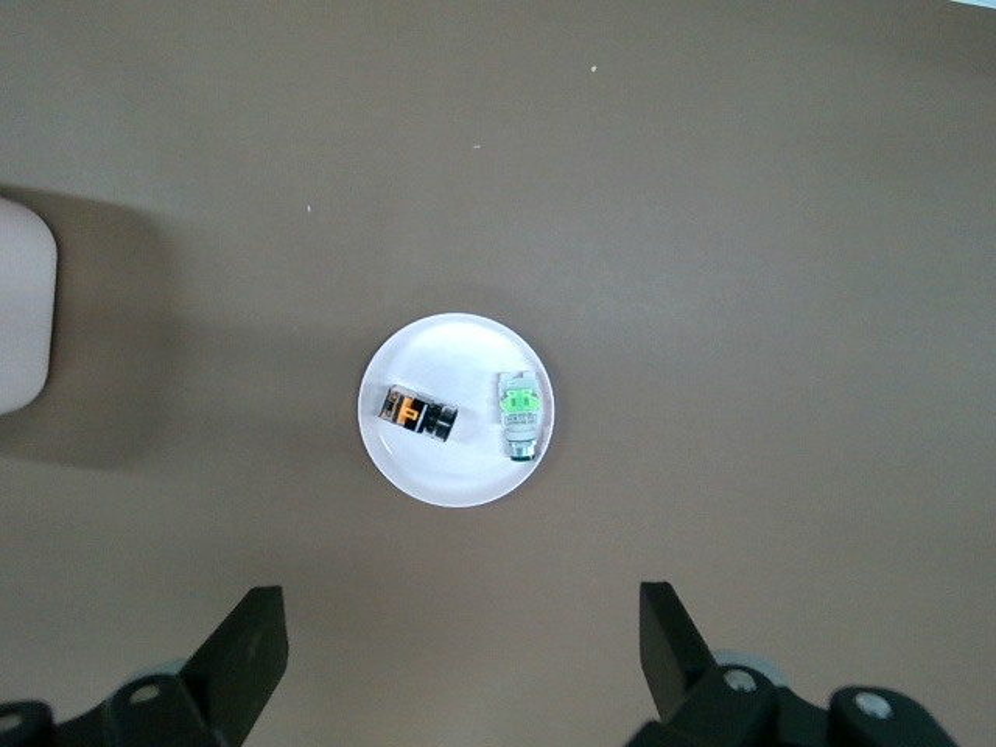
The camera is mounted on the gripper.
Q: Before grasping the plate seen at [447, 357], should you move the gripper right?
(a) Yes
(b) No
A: (b)
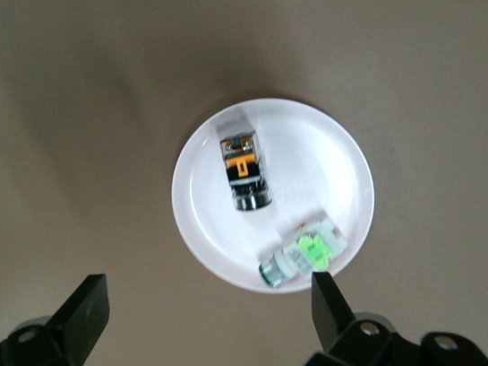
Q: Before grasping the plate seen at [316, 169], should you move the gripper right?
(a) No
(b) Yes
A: (b)
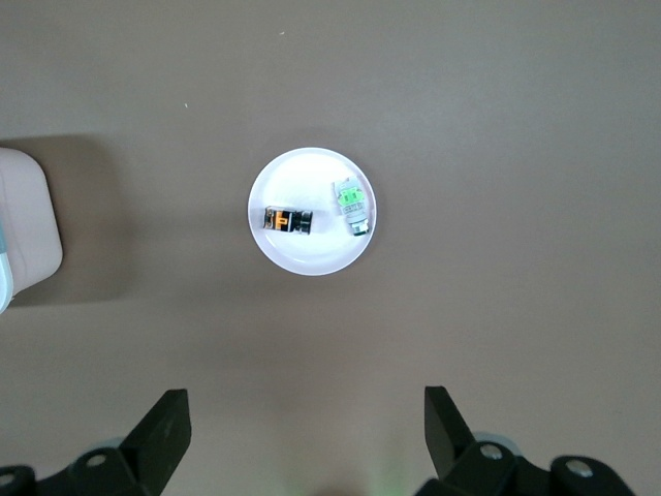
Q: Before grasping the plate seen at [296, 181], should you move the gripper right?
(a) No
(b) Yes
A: (a)
